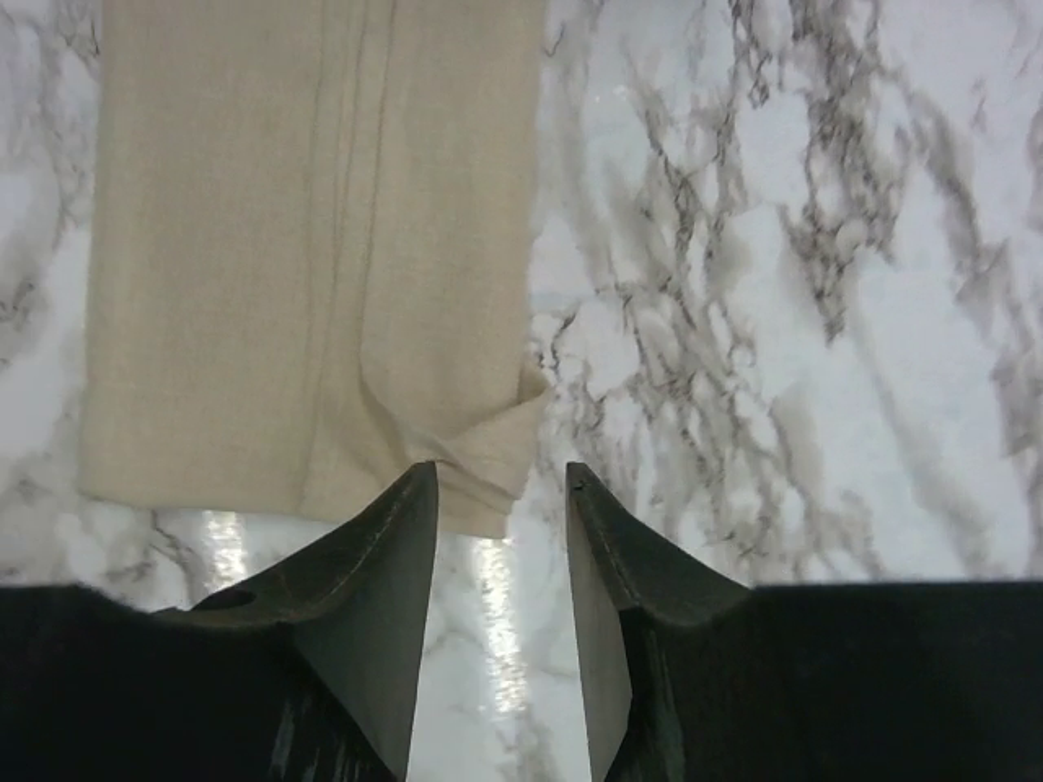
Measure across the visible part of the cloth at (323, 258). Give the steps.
Physical size ≈ 17.3 cm
Edge pixels: (94, 246), (525, 269)
Size in pixels = √((525 − 94)² + (269 − 246)²) = 432 px
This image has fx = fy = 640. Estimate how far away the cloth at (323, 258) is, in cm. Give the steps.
Distance from the camera = focal length × physical size / size in pixels = 640 × 17.3 / 432 = 25.6 cm
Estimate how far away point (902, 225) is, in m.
0.33
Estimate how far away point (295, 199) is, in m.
0.27
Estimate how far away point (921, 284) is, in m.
0.33
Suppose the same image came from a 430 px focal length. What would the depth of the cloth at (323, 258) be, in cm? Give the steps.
Distance from the camera = focal length × physical size / size in pixels = 430 × 17.3 / 432 = 17.2 cm
